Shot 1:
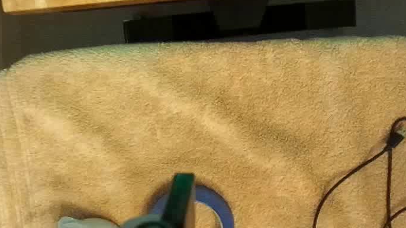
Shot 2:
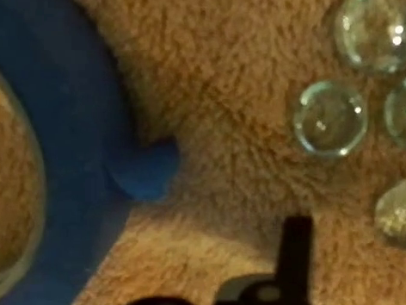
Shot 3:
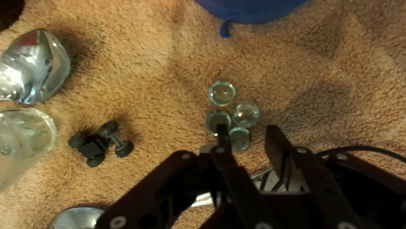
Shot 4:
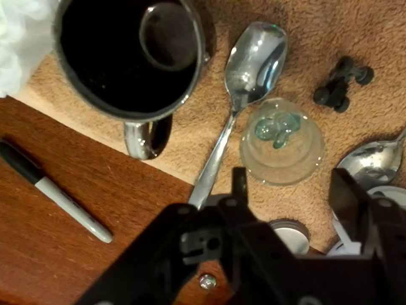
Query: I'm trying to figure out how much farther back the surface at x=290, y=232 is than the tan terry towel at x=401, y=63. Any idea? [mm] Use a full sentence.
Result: In this image, the surface at x=290, y=232 is behind the tan terry towel at x=401, y=63 by roughly 60 mm.
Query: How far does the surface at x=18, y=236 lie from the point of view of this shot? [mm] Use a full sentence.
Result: From the lens, the surface at x=18, y=236 is about 342 mm away.
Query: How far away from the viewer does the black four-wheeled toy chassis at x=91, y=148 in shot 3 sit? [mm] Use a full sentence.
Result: The distance between the lens and the black four-wheeled toy chassis at x=91, y=148 in shot 3 is 160 mm.
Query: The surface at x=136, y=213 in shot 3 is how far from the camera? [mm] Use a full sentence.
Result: The distance from the camera to the surface at x=136, y=213 in shot 3 comes out to 82 mm.
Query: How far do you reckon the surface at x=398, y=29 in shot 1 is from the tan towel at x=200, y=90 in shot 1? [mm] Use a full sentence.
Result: The tan towel at x=200, y=90 in shot 1 lies at a distance from the surface at x=398, y=29 in shot 1 of about 943 mm.
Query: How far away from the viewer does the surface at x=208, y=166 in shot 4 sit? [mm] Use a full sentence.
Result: The estimated depth of the surface at x=208, y=166 in shot 4 from the camera is 263 mm.
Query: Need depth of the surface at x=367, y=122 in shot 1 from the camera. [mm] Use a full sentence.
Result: The surface at x=367, y=122 in shot 1 appears at a camera distance of 515 mm.
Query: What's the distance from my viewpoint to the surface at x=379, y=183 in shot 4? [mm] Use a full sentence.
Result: Seen from the camera, the surface at x=379, y=183 in shot 4 lies at a depth of 245 mm.
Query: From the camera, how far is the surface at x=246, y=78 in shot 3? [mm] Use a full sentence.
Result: Relative to the camera, the surface at x=246, y=78 in shot 3 sits at a depth of 165 mm.
